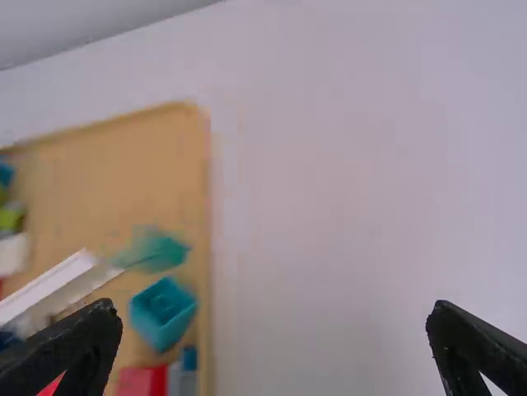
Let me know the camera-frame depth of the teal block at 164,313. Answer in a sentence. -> In this image, the depth of the teal block at 164,313 is roughly 20.4cm.
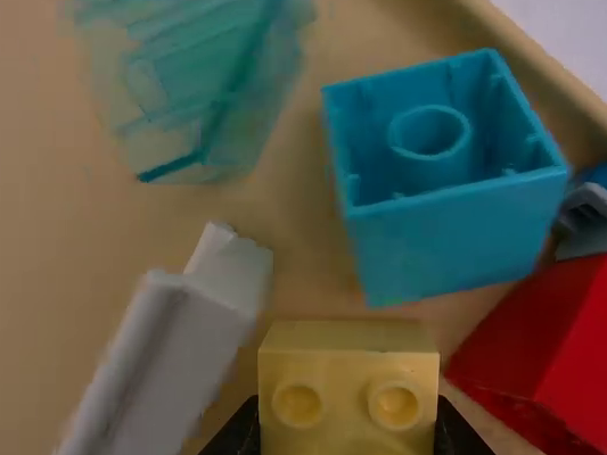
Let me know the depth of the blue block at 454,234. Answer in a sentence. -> In this image, the depth of the blue block at 454,234 is roughly 7.0cm.
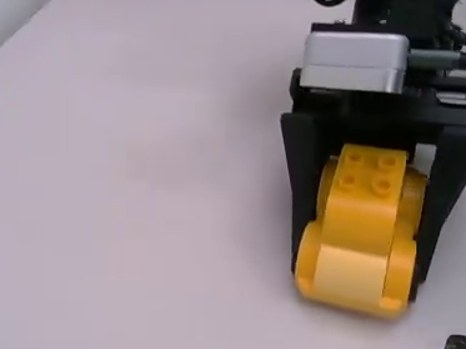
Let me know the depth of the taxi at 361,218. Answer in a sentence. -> In this image, the depth of the taxi at 361,218 is roughly 23.4cm.
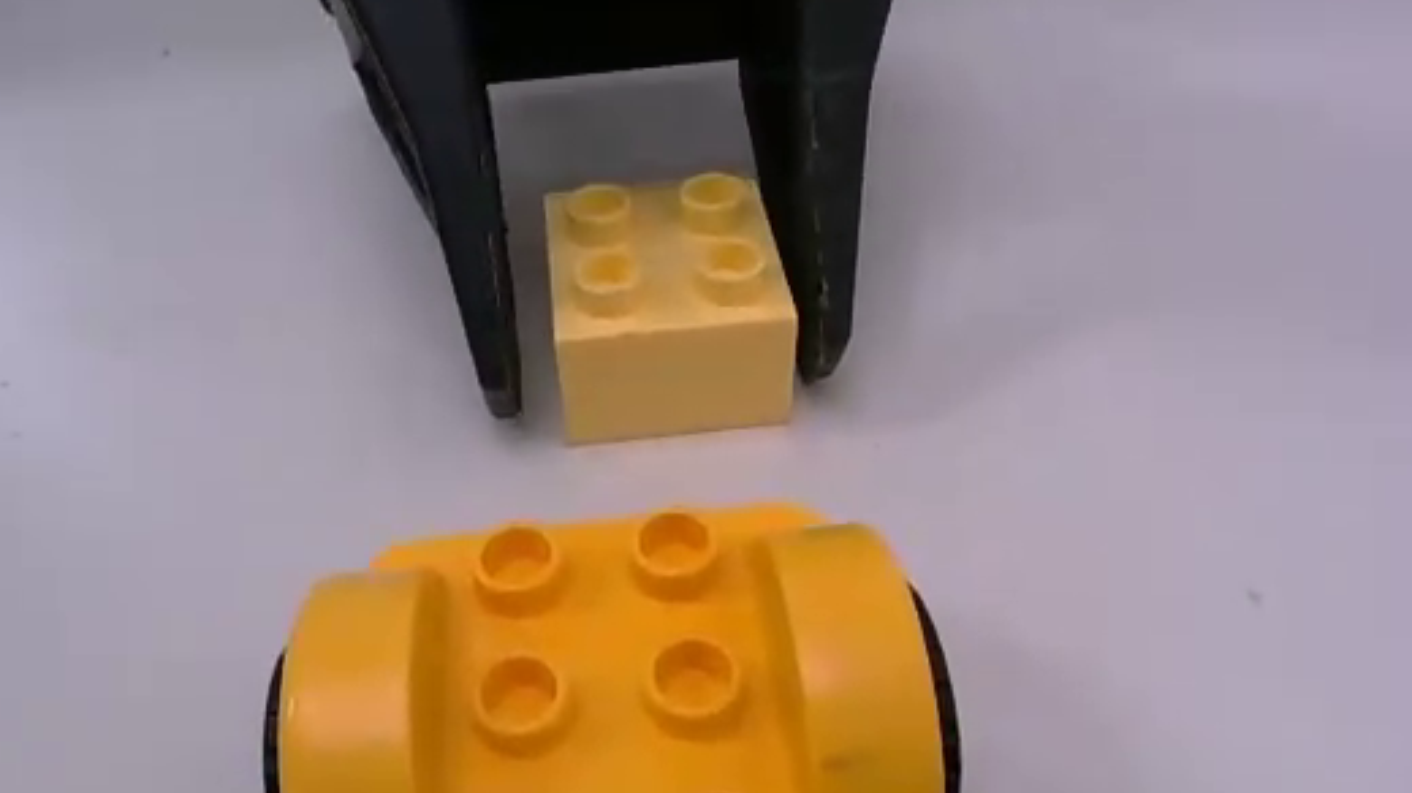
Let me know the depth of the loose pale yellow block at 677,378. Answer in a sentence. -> In this image, the depth of the loose pale yellow block at 677,378 is roughly 14.6cm.
